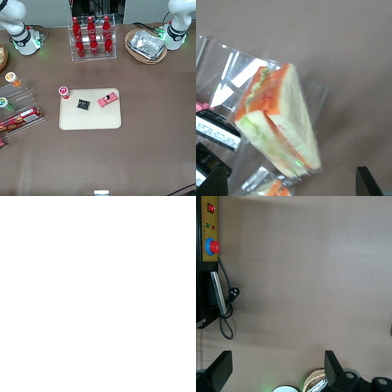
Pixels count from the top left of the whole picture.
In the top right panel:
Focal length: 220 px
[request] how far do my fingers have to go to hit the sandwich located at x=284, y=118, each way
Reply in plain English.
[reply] To get to the sandwich located at x=284, y=118: 0.4 inches to the left, 1.1 inches up and 1.3 inches forward.
